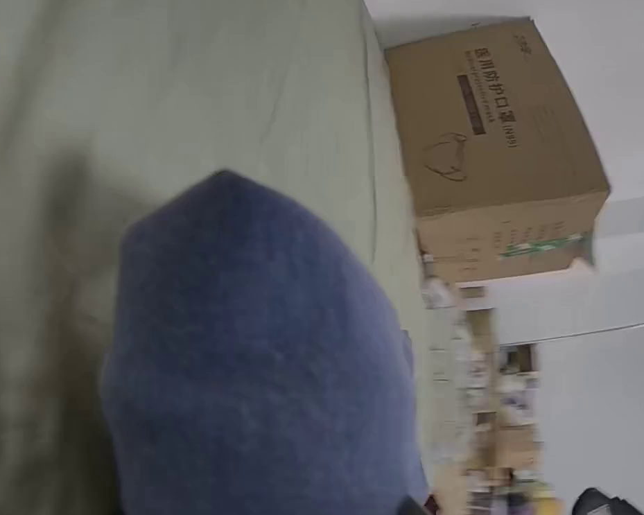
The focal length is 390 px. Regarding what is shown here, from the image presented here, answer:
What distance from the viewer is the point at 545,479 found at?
2.495m

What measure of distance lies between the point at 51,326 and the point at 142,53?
4.17 inches

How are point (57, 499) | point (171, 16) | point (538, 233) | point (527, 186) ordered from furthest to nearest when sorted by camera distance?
point (538, 233) → point (527, 186) → point (171, 16) → point (57, 499)

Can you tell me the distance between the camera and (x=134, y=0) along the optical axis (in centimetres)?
12.3

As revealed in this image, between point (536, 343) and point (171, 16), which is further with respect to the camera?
point (536, 343)

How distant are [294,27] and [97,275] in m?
0.292

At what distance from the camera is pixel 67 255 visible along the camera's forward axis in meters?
0.093

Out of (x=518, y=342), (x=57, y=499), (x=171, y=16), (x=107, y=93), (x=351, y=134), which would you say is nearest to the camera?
(x=57, y=499)

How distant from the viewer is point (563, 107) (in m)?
0.844

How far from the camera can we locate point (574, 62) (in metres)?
1.092

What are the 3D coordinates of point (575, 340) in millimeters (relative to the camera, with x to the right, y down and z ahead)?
(2083, 649, 2774)

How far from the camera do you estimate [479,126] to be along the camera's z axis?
2.988 feet

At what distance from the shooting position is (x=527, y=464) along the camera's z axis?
7.263ft

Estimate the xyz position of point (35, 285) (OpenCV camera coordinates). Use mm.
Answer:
(-73, 7, 83)

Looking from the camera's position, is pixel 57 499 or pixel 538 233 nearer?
pixel 57 499

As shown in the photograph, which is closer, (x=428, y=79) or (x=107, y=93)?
(x=107, y=93)

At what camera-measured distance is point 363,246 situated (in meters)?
0.400

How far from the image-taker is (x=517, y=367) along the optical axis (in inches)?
108.16

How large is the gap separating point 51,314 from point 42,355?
12 mm

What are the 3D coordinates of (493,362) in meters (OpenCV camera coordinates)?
(0.882, 0.522, 1.852)

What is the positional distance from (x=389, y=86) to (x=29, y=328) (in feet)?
3.456

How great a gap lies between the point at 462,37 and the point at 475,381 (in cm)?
96.5

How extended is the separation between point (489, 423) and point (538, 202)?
5.699ft
